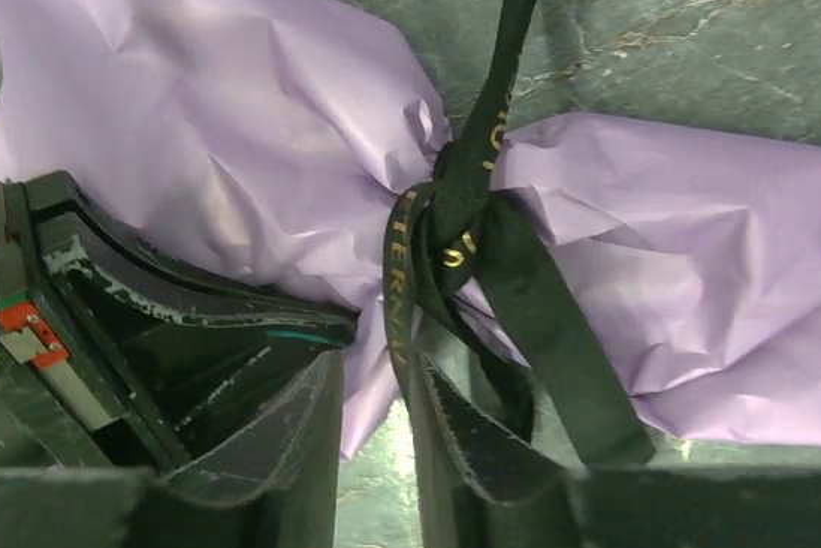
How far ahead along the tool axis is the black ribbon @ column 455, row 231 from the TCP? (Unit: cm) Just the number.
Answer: 5
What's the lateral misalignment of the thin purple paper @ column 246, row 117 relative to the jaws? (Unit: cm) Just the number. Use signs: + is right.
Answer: -5
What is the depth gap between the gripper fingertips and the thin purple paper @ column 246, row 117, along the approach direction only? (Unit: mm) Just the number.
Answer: 95
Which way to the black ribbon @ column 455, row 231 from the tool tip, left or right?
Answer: right
